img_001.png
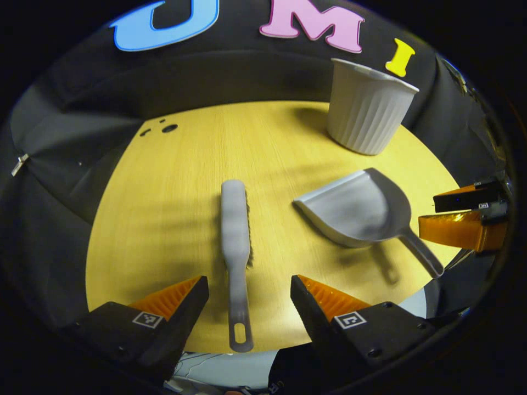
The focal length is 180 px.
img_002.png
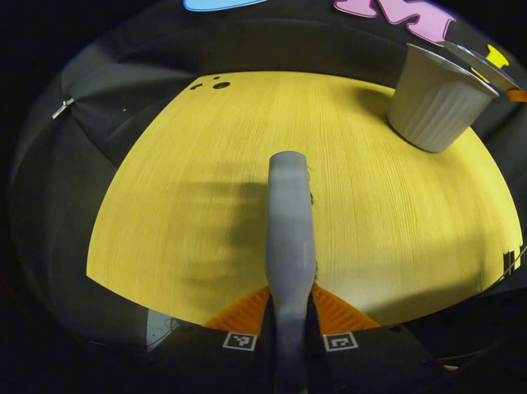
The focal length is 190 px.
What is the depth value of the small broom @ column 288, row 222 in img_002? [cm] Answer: 13.0 cm
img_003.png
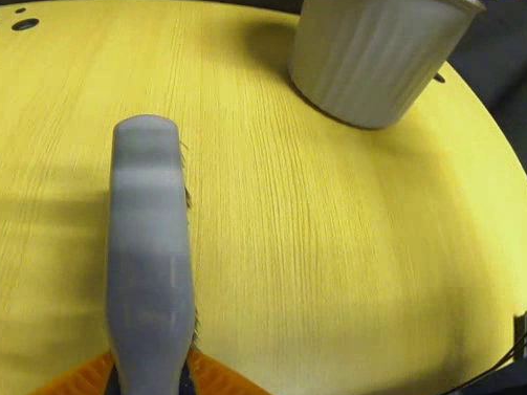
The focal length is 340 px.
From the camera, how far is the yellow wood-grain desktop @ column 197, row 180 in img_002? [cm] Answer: 30.8 cm
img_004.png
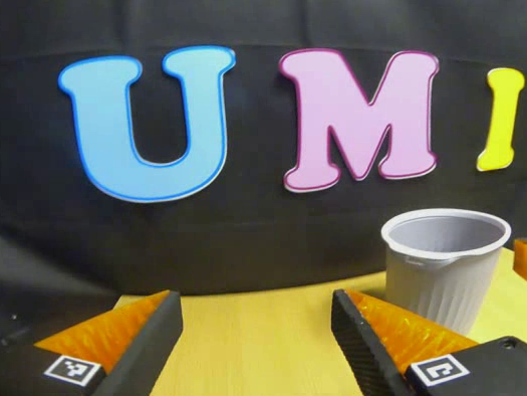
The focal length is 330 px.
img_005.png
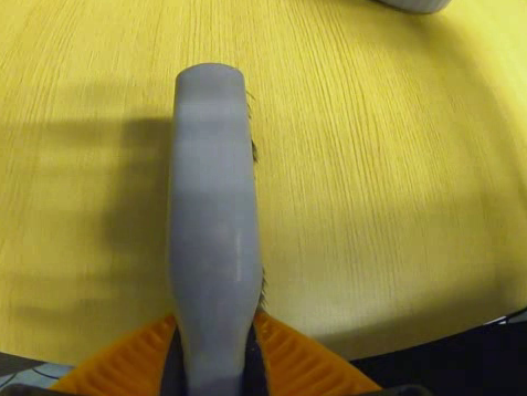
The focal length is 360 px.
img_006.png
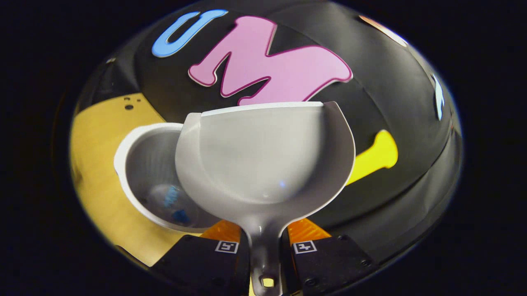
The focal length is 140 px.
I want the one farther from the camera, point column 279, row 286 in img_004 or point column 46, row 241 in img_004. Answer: point column 279, row 286 in img_004
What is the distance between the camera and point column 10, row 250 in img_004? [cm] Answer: 57.5 cm
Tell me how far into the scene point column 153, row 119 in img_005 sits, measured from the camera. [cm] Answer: 25.0 cm
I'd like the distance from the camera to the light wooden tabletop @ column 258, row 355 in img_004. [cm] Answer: 55.0 cm
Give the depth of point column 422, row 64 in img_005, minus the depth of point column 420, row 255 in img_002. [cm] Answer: 11.8 cm
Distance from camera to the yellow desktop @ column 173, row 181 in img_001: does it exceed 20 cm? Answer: yep
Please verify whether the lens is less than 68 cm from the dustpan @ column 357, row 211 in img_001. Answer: yep
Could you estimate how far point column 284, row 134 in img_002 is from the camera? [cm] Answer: 34.2 cm
